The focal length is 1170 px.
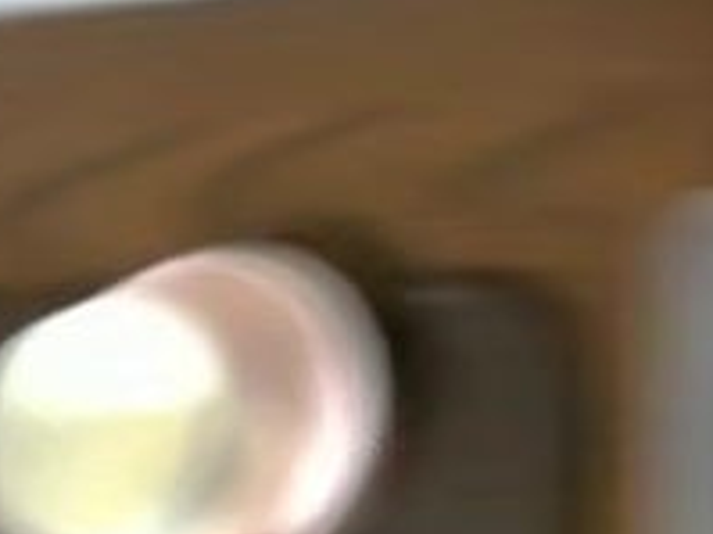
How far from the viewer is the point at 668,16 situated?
45.0 centimetres

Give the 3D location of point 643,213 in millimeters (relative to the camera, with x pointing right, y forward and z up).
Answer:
(107, 423, 20)

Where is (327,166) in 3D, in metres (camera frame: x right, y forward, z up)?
(-0.009, 0.482, 0.040)

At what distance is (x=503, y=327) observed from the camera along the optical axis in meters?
0.424

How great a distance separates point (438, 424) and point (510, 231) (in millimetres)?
78

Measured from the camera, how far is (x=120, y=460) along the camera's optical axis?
1.202 ft

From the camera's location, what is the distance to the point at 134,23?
0.547m

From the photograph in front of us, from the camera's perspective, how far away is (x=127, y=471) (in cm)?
36.2

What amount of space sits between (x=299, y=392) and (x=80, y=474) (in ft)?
0.255

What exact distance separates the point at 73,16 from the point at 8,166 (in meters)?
0.075

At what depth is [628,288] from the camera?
1.358 feet

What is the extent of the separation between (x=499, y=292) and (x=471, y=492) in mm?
76

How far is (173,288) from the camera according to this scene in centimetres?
42.5

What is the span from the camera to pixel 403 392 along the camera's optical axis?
430 mm

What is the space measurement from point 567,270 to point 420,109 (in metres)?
0.096

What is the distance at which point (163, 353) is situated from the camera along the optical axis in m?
0.370

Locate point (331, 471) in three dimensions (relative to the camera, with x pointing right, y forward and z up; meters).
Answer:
(-0.006, 0.388, -0.067)
